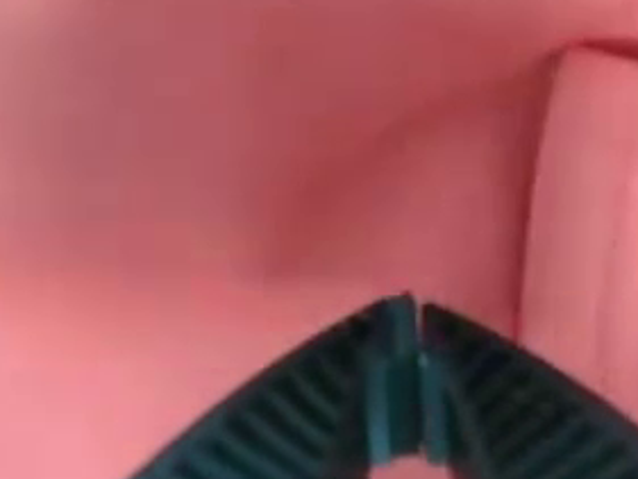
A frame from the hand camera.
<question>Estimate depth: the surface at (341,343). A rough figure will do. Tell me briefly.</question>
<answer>The range from the camera to the surface at (341,343) is 12 centimetres.</answer>
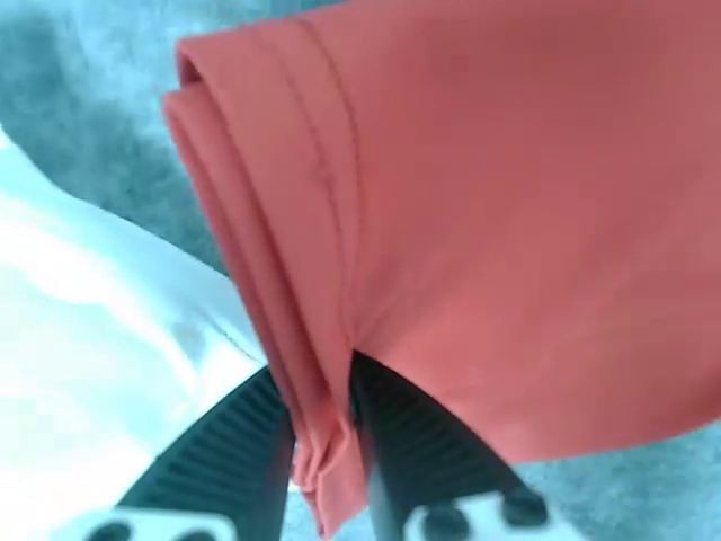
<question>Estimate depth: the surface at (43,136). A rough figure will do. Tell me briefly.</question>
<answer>The range from the camera to the surface at (43,136) is 14 centimetres.</answer>
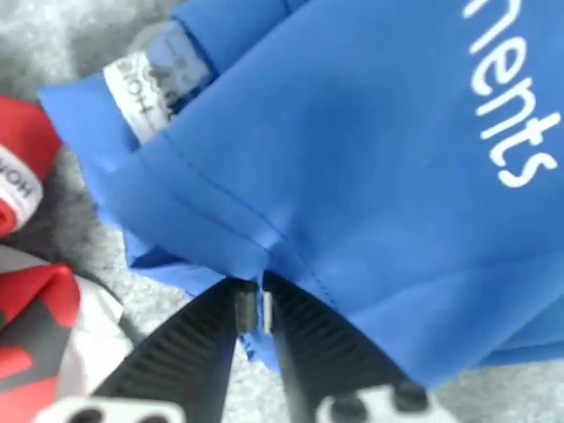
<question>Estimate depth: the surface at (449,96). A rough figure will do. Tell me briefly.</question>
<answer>The range from the camera to the surface at (449,96) is 11 centimetres.</answer>
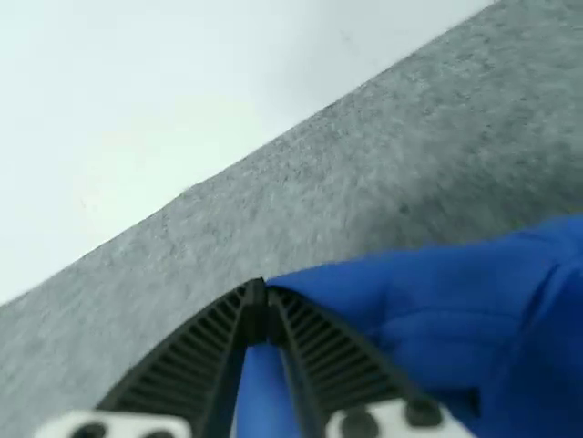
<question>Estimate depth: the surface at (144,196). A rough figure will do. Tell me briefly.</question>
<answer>The range from the camera to the surface at (144,196) is 34 centimetres.</answer>
